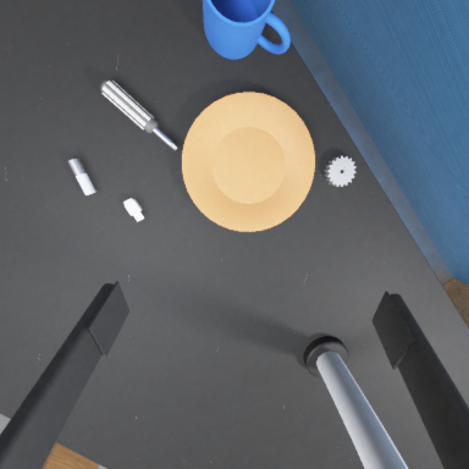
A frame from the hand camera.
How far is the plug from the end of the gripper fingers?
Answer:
approx. 33.0 centimeters
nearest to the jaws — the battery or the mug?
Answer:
the mug
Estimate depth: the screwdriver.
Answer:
approx. 33.1 centimeters
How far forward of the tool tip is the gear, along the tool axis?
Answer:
approx. 32.2 centimeters
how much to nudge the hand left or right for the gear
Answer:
right 13.6 centimeters
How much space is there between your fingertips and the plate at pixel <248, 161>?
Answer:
approx. 31.5 centimeters
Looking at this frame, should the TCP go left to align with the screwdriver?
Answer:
yes
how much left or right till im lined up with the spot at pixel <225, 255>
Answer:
left 4.8 centimeters
